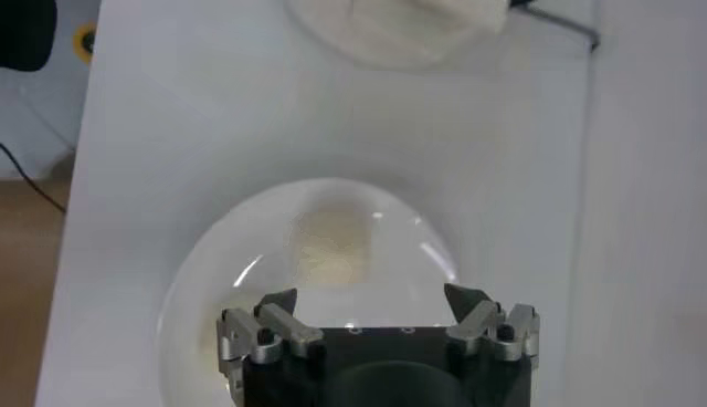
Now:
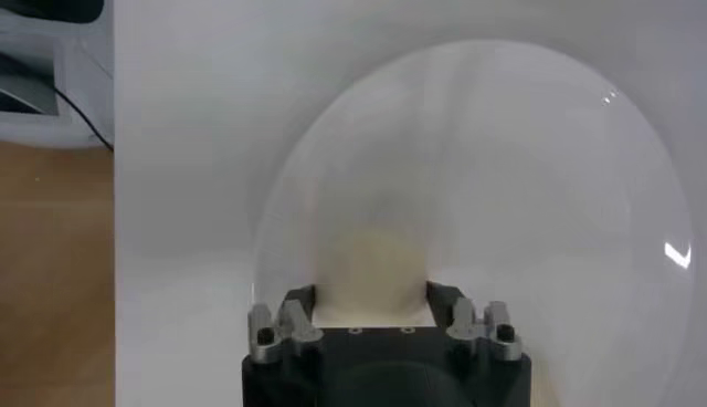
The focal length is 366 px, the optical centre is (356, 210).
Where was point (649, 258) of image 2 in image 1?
[439, 319]
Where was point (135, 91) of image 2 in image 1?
[88, 190]
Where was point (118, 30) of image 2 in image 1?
[82, 149]
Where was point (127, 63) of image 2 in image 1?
[85, 171]
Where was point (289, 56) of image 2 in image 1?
[203, 175]
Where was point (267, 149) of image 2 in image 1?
[180, 235]
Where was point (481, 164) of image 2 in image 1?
[328, 253]
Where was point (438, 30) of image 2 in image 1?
[306, 164]
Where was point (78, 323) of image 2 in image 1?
out of view
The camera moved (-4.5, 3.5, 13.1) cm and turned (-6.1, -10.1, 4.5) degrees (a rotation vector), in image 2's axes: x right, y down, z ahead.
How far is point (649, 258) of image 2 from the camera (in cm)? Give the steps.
Same point in image 1: (439, 319)
Lens distortion: small
Corrected for the turn = (439, 319) rotated by (6.1, 10.1, -4.5) degrees = (515, 273)
Shift in x = 515 - 649 = -134 px
Pixels from centre = 515 - 356 = 159 px
Depth = (focal length * move right - pixels from centre * move ahead) / shift = (366 * (-4.5) - 159 * 13.1) / (-134) = (-1647 - 2082.9) / (-134) = -3729.9 / (-134) = 27.8 cm
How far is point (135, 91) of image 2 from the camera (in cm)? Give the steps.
Same point in image 1: (88, 190)
Lens distortion: small
Corrected for the turn = (88, 190) rotated by (6.1, 10.1, -4.5) degrees = (173, 171)
Shift in y = 171 - 91 = 80 px
Pixels from centre = 171 - 210 = -39 px
Depth = (focal length * move down - pixels from centre * move ahead) / shift = (366 * 3.5 - (-39) * 13.1) / 80 = (1281 - (-510.9)) / 80 = 1791.9 / 80 = 22.4 cm
